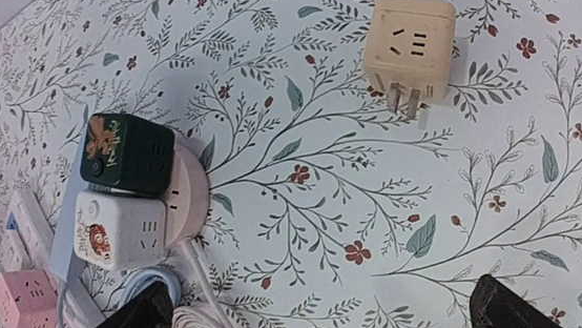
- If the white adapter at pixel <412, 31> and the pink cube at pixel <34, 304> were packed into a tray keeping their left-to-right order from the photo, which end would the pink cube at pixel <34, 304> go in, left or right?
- left
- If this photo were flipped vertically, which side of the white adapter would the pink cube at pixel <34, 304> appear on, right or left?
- left
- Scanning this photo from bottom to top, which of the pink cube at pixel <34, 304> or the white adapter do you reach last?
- the white adapter
